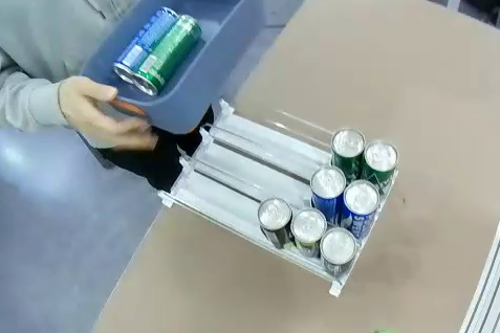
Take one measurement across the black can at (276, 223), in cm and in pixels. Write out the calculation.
True span ≈ 4.3 cm
Opposite edges: (260, 223), (289, 223)
Apparent span = 289 - 260 = 29 px
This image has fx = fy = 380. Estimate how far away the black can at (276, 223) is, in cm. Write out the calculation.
Distance = focal length · true span / apparent span = 380 · 4.3 / 29 = 56.3 cm
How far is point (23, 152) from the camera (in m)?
2.026
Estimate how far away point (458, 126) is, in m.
0.689
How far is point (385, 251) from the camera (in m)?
0.638
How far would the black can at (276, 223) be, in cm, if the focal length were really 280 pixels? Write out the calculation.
Distance = focal length · true span / apparent span = 280 · 4.3 / 29 = 41.5 cm
